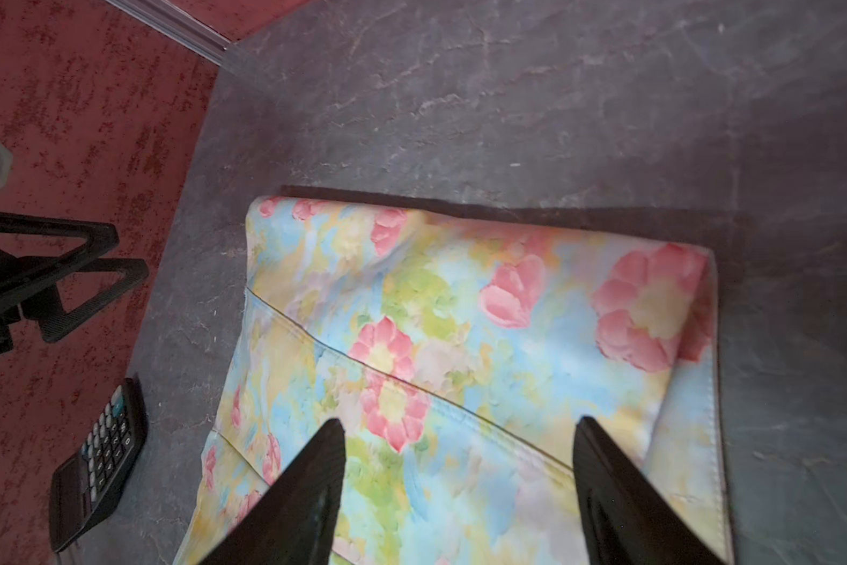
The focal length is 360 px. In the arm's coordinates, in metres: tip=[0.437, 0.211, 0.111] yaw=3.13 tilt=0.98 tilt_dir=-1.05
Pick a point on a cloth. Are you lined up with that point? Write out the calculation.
Cloth: at (446, 311)
Spot straight below the gripper: (571, 414)
Error right in the image ≈ -0.057 m
Error up in the image ≈ 0.044 m
Image right, in the arm's axes = (cos(yaw), sin(yaw)) = (cos(3.13), sin(3.13)) = (-1.000, 0.012)
Image up, in the arm's axes = (-sin(yaw), cos(yaw)) = (-0.012, -1.000)
Move = error right × image right + error up × image up = -0.057 × (-1.000, 0.012) + 0.044 × (-0.012, -1.000) = (0.056, -0.045) m
New position = tip + move = (0.437, 0.211) + (0.056, -0.045) = (0.493, 0.166) m
Distance to move = √(0.056² + (-0.045)²) = 0.072 m
Lined up (within 0.02 m)? 0.072 ≥ 0.02, so no
